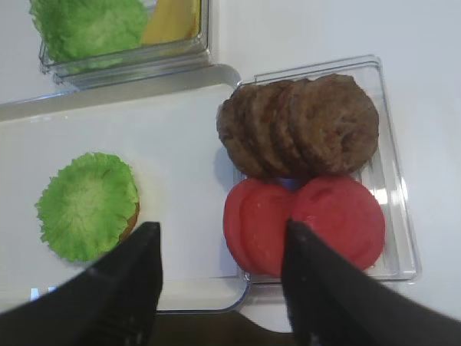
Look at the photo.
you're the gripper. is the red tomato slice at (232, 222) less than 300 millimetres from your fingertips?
yes
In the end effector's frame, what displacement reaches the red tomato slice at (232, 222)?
9 millimetres right, 79 millimetres down, 157 millimetres forward
